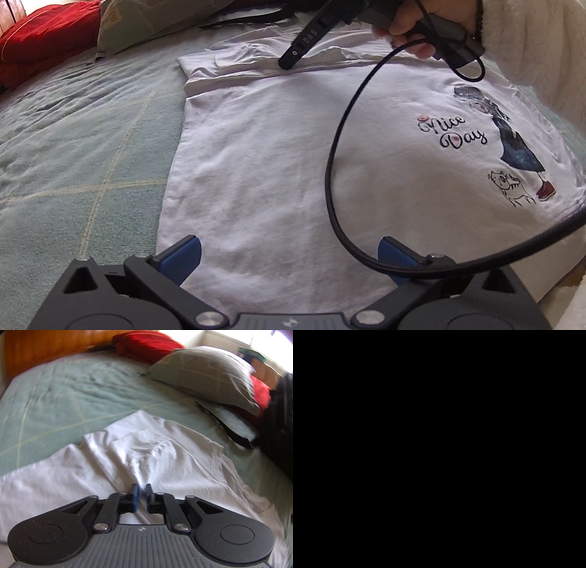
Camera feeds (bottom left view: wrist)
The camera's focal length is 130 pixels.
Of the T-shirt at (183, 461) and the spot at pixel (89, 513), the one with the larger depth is the T-shirt at (183, 461).
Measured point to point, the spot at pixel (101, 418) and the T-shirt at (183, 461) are 181 millimetres apart.
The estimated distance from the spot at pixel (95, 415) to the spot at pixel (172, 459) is 184 millimetres.
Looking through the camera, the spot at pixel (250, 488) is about 196 millimetres away.
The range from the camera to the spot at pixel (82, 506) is 75 millimetres.
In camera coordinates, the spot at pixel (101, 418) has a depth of 267 millimetres.
